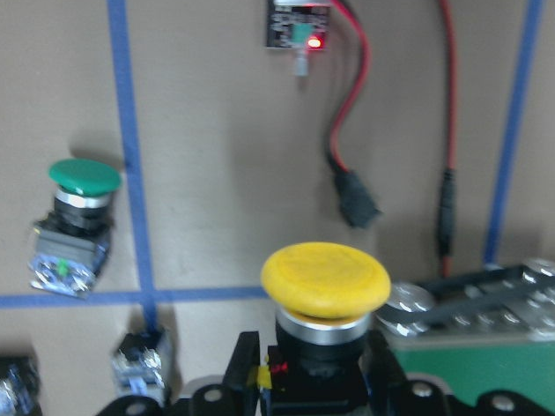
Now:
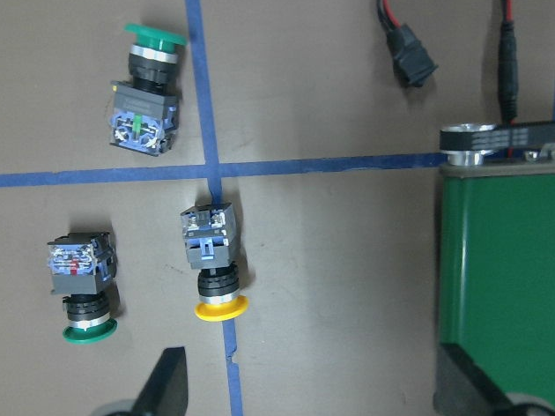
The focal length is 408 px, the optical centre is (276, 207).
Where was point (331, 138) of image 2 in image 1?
hidden
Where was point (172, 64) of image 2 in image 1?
[103, 208]
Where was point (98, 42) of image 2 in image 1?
[15, 164]
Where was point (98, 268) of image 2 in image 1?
[18, 402]
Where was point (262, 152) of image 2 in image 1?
[202, 280]
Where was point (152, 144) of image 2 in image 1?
[81, 287]
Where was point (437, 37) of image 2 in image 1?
[382, 180]
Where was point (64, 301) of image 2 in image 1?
out of view
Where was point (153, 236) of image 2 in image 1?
[81, 359]
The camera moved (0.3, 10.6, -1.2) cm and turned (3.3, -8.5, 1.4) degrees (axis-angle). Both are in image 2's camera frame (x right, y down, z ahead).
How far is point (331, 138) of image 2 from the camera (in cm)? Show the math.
Same point in image 1: hidden, so can't triangulate
Depth ≈ 28.6 cm
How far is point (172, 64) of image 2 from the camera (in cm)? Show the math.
Same point in image 1: (103, 208)
Lens distortion: small
With the camera's turn undone = (103, 208) rotated by (-3.3, 8.5, -1.4) degrees = (171, 234)
Disparity in y = 234 - 64 = 170 px
Pixels from centre = 234 - 207 = 27 px
Depth = (focal length * move down - pixels from centre * move ahead) / disparity = (408 * 10.6 - 27 * (-1.2)) / 170 = (4324.8 - (-32.4)) / 170 = 4357.2 / 170 = 25.6 cm
